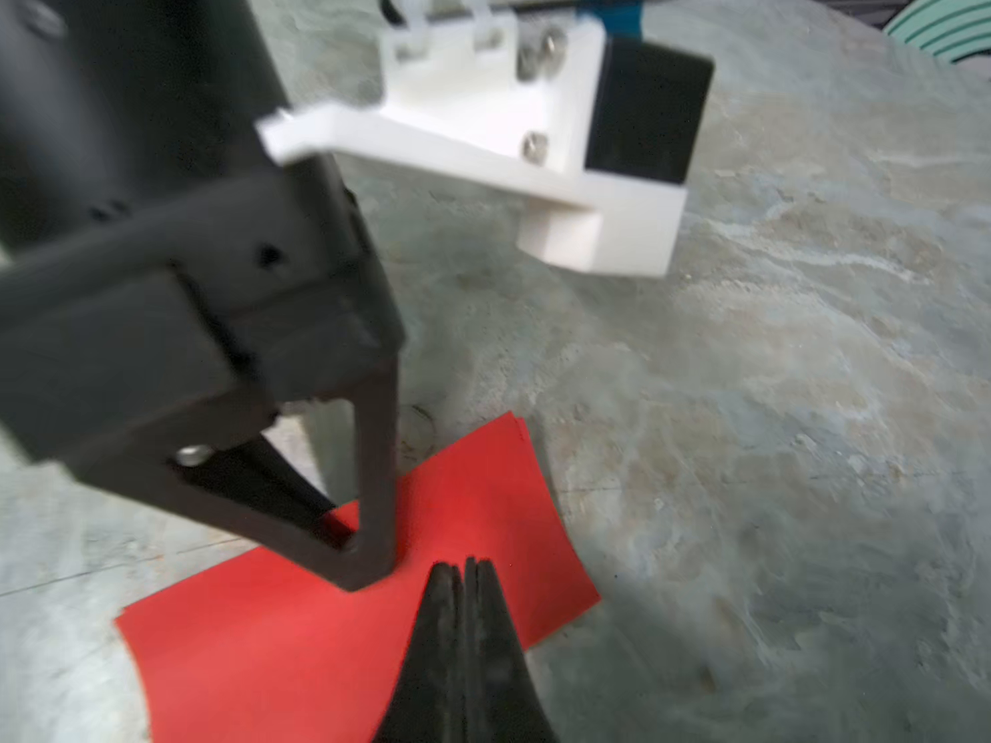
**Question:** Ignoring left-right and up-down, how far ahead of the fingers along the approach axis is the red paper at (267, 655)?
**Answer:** Approximately 1.3 cm.

